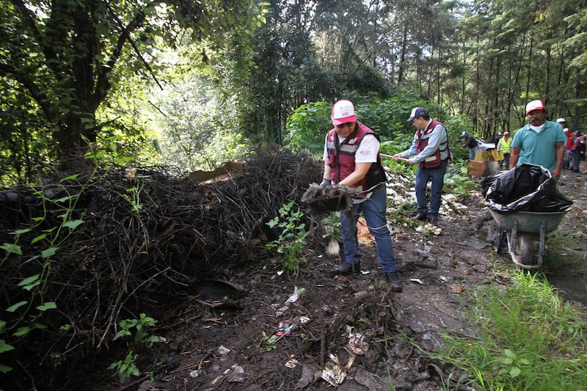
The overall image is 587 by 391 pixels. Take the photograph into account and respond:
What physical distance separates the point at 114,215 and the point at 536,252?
17.1 feet

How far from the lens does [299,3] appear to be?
16.0 meters

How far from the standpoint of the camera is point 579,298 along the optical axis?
3018 mm

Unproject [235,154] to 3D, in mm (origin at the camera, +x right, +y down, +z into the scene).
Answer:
(-1837, -1310, 9055)

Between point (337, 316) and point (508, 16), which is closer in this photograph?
point (337, 316)

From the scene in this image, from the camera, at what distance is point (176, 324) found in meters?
2.69

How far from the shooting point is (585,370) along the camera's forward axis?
1.97 metres

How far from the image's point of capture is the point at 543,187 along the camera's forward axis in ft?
10.8

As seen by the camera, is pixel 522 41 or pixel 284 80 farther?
pixel 522 41

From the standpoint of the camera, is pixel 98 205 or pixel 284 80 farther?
pixel 284 80

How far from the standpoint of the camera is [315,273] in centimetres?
350

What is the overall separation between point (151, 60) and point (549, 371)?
6.49 metres

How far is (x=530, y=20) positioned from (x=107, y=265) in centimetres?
2487

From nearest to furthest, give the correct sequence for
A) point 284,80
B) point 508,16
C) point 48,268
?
point 48,268
point 284,80
point 508,16

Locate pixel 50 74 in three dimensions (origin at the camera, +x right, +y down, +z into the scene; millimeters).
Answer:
(-3697, -1846, 4328)

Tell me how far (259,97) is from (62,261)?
12415mm

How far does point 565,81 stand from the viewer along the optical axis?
63.9 ft

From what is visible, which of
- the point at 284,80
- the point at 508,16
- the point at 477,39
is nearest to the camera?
the point at 284,80

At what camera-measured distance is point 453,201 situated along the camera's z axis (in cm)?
645

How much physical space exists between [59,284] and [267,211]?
8.01 feet

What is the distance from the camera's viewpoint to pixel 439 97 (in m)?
24.7

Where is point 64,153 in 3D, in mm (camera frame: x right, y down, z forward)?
(-3384, -619, 4203)

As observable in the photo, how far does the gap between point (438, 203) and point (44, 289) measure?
215 inches
